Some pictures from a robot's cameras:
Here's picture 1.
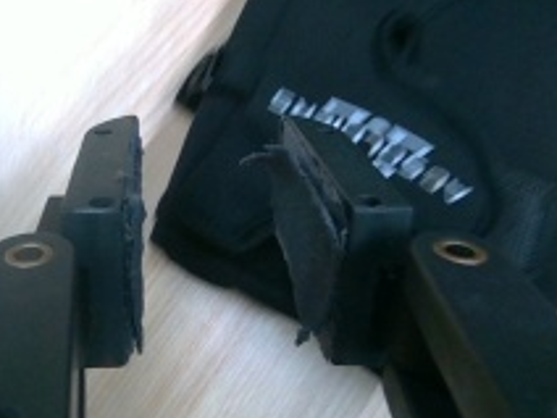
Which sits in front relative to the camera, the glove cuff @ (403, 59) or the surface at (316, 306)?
the surface at (316, 306)
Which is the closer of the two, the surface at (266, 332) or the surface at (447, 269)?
the surface at (447, 269)
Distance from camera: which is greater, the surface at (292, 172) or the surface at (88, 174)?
the surface at (292, 172)
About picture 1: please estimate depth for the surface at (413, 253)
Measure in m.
0.081 meters
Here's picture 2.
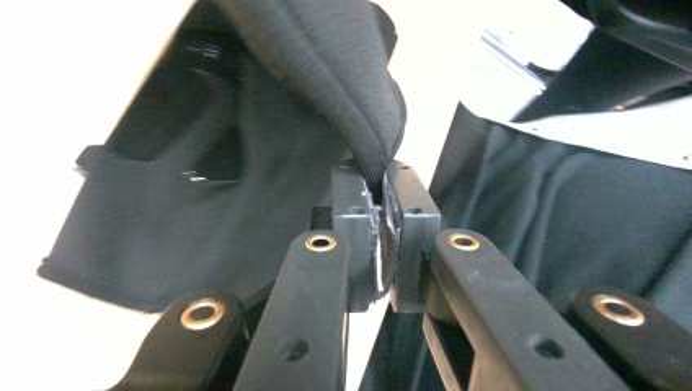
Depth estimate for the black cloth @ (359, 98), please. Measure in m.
0.100 meters
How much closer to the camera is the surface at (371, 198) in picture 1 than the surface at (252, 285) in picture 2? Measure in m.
0.057 meters
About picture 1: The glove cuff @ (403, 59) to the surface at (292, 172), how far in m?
0.058 meters
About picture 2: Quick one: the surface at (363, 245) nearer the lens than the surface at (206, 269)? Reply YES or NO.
YES
